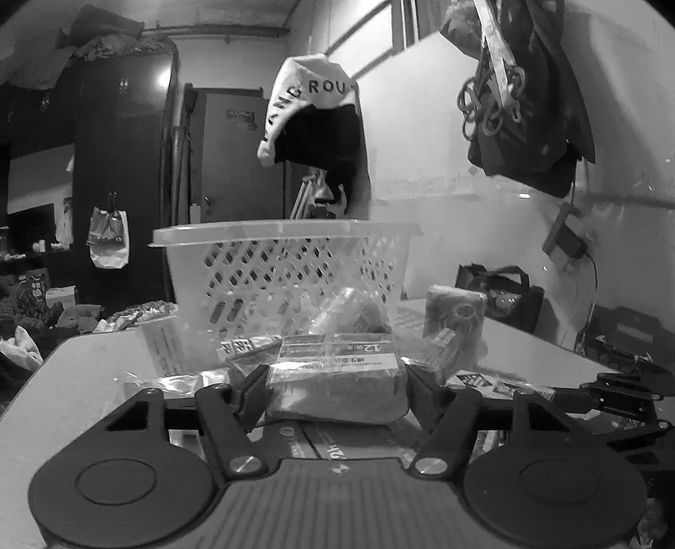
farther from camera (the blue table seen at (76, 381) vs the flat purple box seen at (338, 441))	the blue table
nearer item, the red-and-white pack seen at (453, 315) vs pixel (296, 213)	the red-and-white pack seen at (453, 315)
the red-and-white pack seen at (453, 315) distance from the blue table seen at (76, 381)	14 in
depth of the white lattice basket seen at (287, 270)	11 in
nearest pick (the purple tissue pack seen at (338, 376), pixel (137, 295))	the purple tissue pack seen at (338, 376)
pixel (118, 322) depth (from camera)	39 in
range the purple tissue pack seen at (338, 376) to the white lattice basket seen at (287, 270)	7 in
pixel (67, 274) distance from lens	70 in
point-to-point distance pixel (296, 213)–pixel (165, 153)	49 in
